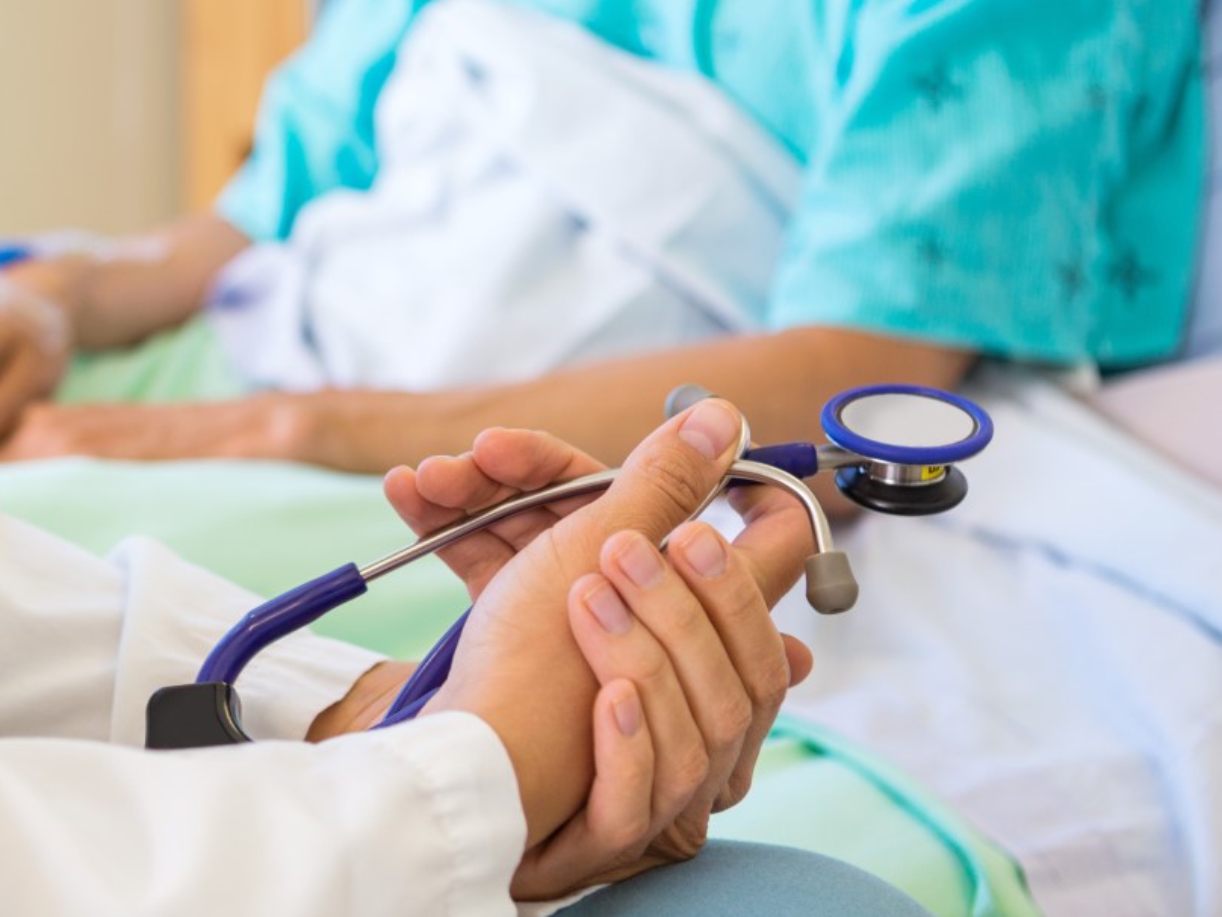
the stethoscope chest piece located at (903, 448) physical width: 0.047 metres.
